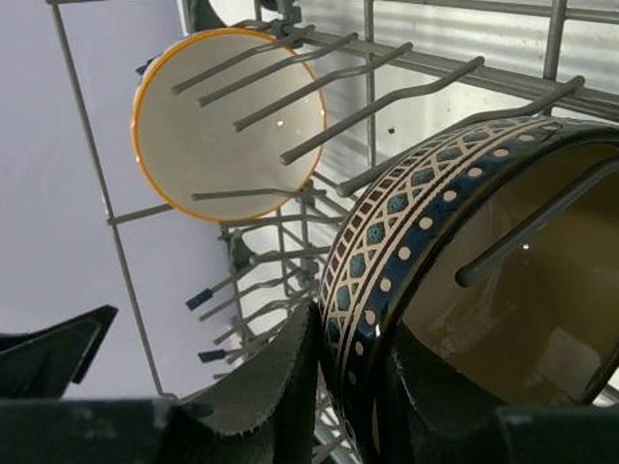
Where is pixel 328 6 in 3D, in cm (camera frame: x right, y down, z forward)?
(1.2, -13.8, 31.7)

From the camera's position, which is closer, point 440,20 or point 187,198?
point 440,20

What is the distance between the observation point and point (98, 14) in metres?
0.63

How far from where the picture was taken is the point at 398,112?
11.05 inches

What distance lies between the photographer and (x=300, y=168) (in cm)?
36.2

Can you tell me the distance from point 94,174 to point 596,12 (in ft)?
2.13

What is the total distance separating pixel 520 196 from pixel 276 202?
22.6cm

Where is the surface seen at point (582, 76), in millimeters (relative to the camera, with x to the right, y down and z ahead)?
(94, -54, 173)

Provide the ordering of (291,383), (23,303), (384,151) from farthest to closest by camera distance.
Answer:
(23,303) > (384,151) > (291,383)

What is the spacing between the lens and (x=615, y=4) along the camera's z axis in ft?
0.52

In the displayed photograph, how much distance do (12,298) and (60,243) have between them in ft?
0.30

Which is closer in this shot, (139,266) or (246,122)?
(246,122)

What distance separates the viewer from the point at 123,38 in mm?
653

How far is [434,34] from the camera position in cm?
23.5

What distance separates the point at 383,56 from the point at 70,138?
1.714ft

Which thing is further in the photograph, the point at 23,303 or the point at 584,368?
the point at 23,303

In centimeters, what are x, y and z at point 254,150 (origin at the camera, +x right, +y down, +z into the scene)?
(-3.5, -5.3, 34.5)

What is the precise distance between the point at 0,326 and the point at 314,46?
0.60 m

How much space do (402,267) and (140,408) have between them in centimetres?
7.4

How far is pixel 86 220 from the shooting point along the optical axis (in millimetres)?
715

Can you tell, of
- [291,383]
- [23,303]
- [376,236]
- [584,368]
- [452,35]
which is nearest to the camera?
[291,383]

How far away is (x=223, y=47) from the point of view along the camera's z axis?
311 mm

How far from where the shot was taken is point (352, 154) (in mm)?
341
